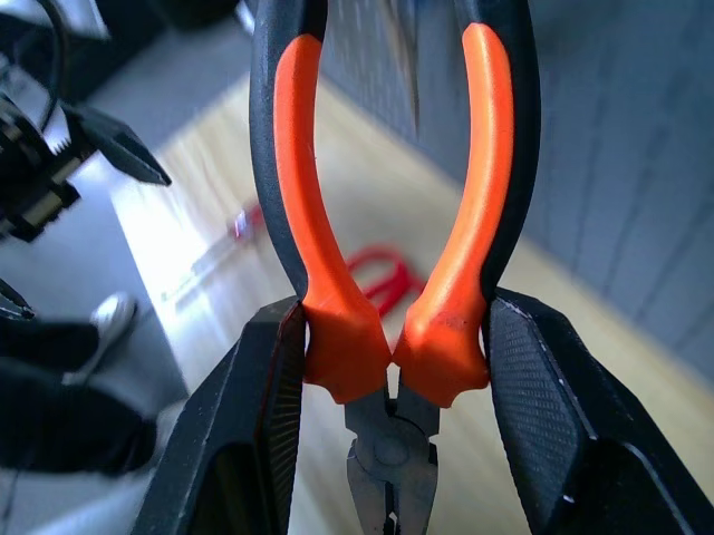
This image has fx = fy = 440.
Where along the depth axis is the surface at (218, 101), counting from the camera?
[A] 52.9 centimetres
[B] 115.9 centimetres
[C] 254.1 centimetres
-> A
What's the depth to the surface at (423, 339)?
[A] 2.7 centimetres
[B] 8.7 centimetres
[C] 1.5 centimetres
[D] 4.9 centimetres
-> B
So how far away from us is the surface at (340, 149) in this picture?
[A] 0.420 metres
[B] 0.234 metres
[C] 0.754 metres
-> A
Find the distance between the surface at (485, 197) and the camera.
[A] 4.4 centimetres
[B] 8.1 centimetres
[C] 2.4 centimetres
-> B
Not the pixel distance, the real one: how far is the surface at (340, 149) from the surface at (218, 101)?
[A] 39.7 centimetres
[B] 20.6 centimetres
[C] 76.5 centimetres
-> B
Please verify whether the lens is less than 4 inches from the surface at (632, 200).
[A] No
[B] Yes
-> A
